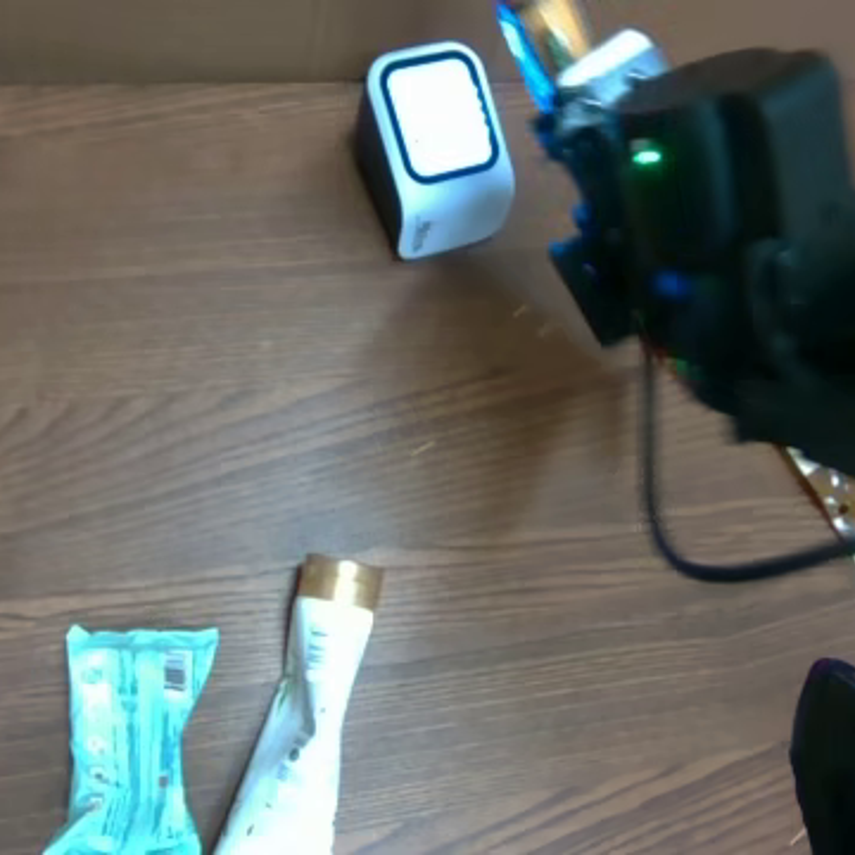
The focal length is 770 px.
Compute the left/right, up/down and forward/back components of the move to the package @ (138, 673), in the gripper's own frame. The hand-frame displacement from the fingertips to the package @ (138, 673) is 136 mm to the left, 246 mm down and 262 mm forward.
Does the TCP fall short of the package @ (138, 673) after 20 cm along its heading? yes
